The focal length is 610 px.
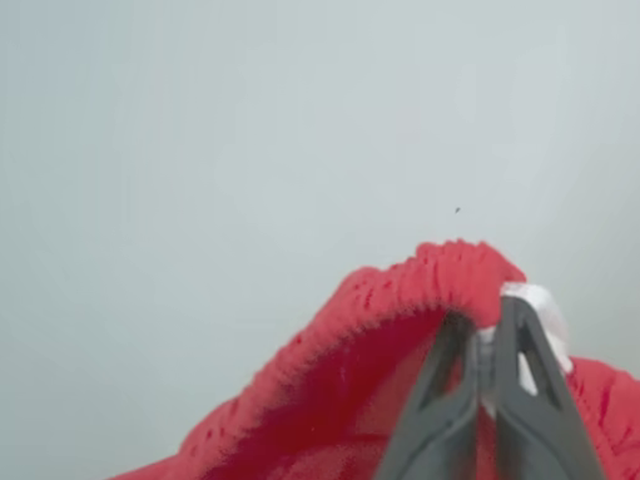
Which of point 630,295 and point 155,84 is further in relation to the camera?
point 630,295

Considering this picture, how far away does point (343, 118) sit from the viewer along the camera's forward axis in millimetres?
529

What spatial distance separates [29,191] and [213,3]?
168 millimetres

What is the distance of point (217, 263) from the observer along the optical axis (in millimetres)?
519

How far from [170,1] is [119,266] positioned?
0.604ft

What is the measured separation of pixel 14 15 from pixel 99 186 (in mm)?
110

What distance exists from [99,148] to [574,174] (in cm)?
51.5

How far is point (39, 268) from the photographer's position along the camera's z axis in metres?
0.46

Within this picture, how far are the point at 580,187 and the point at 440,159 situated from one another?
9.46 inches

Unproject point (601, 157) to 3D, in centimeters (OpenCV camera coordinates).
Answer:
(35.3, -10.9, 72.0)

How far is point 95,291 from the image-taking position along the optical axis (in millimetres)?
478

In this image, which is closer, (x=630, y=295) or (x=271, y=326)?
(x=271, y=326)

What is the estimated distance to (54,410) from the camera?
0.49 meters

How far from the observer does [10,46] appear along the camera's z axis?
401 millimetres

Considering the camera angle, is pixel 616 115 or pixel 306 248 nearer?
pixel 306 248

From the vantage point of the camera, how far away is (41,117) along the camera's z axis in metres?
0.42

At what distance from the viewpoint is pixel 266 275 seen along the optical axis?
54.3 cm

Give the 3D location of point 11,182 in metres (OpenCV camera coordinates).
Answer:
(-0.184, -0.034, 0.431)

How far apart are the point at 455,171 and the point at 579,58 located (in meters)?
0.20

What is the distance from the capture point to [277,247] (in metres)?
0.54

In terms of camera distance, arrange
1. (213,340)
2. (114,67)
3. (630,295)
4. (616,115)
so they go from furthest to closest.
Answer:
(630,295)
(616,115)
(213,340)
(114,67)

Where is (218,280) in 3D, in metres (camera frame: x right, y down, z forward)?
(-0.078, 0.033, 0.524)

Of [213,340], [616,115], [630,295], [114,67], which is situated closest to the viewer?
[114,67]
